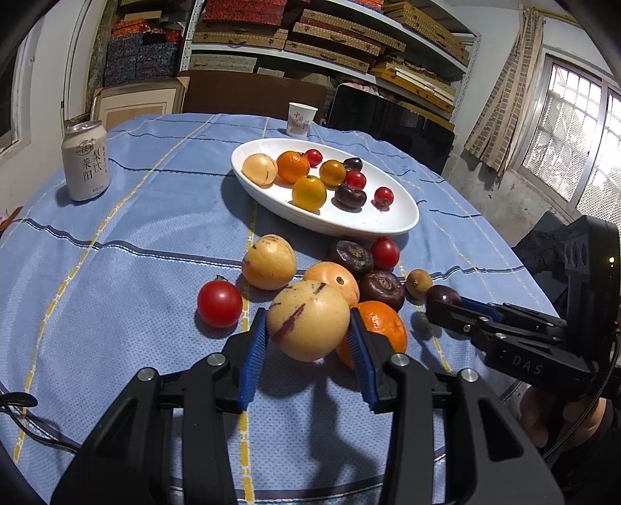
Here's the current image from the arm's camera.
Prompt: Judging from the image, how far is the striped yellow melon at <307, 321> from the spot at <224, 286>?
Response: 6.6cm.

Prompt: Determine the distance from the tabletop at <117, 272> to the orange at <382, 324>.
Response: 20.0cm.

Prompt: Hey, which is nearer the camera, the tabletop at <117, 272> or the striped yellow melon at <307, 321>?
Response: The striped yellow melon.

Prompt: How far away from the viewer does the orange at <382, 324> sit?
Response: 13.4cm.

